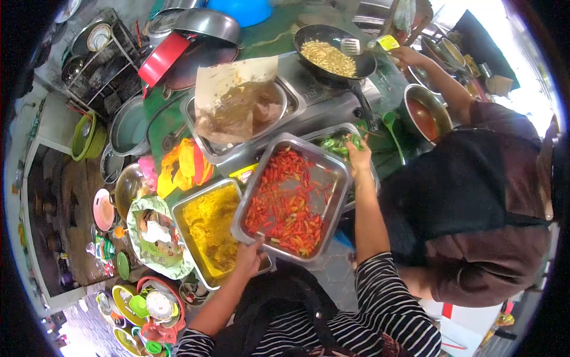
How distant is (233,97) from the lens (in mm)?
508

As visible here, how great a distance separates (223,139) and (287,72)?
0.424m

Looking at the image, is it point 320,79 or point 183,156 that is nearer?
point 183,156

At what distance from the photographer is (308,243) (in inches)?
20.30

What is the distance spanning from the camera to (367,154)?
442mm

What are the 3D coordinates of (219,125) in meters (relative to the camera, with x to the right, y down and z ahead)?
(-0.183, -0.154, 0.469)

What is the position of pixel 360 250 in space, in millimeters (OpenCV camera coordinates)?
(176, 159, 378)

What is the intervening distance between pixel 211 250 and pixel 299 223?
0.323 meters

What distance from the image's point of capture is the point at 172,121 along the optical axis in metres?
0.603

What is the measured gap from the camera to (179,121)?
60.4 centimetres

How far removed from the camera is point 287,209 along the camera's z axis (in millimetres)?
526

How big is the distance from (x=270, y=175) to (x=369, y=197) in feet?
0.930

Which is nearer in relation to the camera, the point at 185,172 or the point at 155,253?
the point at 185,172

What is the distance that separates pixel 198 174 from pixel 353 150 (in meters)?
0.493

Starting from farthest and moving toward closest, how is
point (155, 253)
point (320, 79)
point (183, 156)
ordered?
point (155, 253), point (320, 79), point (183, 156)

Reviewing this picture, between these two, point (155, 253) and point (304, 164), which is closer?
point (304, 164)

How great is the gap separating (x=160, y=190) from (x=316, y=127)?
625 millimetres

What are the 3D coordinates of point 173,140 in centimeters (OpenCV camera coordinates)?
(-43.0, -15.9, 60.1)

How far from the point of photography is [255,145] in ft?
1.831

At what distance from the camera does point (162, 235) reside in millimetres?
659

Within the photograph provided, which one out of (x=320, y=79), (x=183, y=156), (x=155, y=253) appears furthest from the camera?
(x=155, y=253)

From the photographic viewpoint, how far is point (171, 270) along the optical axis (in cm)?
61.7

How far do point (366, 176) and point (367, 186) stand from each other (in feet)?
0.085
